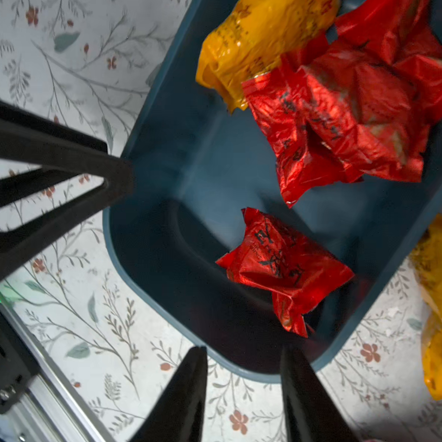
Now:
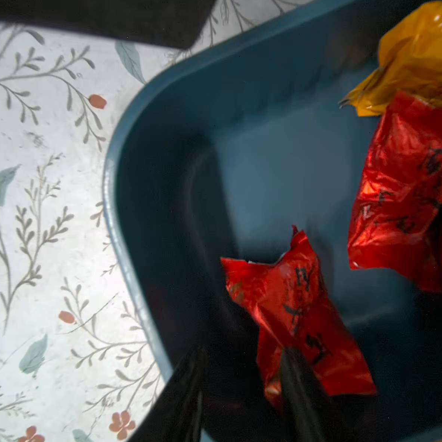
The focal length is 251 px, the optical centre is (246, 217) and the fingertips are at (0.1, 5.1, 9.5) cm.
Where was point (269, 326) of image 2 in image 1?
[255, 282]
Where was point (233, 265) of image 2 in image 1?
[224, 260]
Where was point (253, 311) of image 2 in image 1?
[241, 279]
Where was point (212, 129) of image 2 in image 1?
[167, 191]
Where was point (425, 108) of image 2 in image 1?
[265, 76]
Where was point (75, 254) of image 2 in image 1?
[147, 323]
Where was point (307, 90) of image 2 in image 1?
[203, 123]
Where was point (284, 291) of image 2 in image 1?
[254, 253]
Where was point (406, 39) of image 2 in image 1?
[206, 67]
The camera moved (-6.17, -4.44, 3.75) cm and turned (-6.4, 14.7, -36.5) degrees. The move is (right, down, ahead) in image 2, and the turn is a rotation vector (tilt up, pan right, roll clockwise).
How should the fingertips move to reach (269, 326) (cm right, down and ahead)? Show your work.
Match in image 1: (255, 282)
Lens distortion: small
Without the rotation = (255, 282) rotated by (6.4, -14.7, 36.5) degrees = (161, 229)
Disparity in x = 161 - 269 = -108 px
Pixels from centre = 161 - 246 = -85 px
Depth = (focal length × move right - pixels from centre × move ahead) / disparity = (251 × (-6.17) - (-85) × 3.75) / (-108) = (-1548.67 - (-318.75)) / (-108) = -1229.92 / (-108) = 11.4 cm
Right of the camera ≈ 1.1 cm
Down from the camera ≈ 4.7 cm
From the fingertips = (right, down, depth) - fingertips = (1.1, 4.7, 11.4) - (0.1, 5.1, 9.5) = (1.0, -0.4, 1.9) cm
Between the fingers? no
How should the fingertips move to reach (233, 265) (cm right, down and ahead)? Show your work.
Match in image 1: (224, 260)
Lens distortion: small
Without the rotation = (224, 260) rotated by (6.4, -14.7, 36.5) degrees = (147, 192)
Disparity in x = 147 - 233 = -86 px
Pixels from centre = 147 - 246 = -99 px
Depth = (focal length × move right - pixels from centre × move ahead) / disparity = (251 × (-6.17) - (-99) × 3.75) / (-86) = (-1548.67 - (-371.25)) / (-86) = -1177.42 / (-86) = 13.7 cm
Right of the camera ≈ -0.7 cm
Down from the camera ≈ 2.4 cm
From the fingertips = (right, down, depth) - fingertips = (-0.7, 2.4, 13.7) - (0.1, 5.1, 9.5) = (-0.8, -2.7, 4.2) cm
Between the fingers? no
